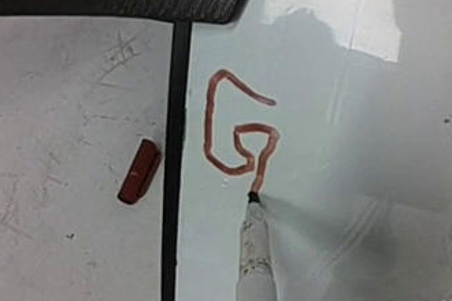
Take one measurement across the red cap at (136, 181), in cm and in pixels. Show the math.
True size ~ 4.4 cm
Edge pixels: (126, 205), (155, 142)
Size in pixels = sqrt((155 - 126)**2 + (205 - 142)**2) = 69 px
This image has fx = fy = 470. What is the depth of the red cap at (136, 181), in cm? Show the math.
Distance from the camera = focal length * true size / size in pixels = 470 * 4.4 / 69 = 30.0 cm
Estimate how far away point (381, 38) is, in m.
0.114
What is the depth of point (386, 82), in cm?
11.7
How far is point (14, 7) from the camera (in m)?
0.117
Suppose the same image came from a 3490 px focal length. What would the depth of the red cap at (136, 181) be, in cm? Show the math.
Distance from the camera = focal length * true size / size in pixels = 3490 * 4.4 / 69 = 222.6 cm
